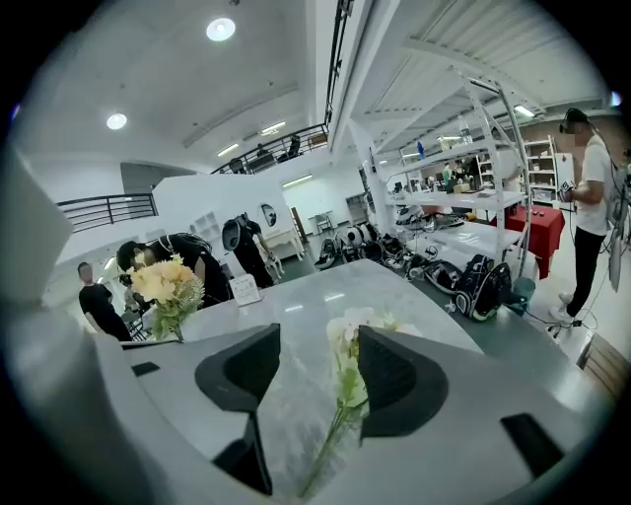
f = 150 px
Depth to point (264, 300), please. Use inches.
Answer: Around 22.0 inches.
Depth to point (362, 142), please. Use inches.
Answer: Around 85.5 inches.
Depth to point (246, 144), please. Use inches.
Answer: Around 244.7 inches.
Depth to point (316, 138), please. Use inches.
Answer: Around 172.4 inches.
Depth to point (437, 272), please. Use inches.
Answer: Around 44.2 inches.
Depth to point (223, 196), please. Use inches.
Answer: Around 122.0 inches.
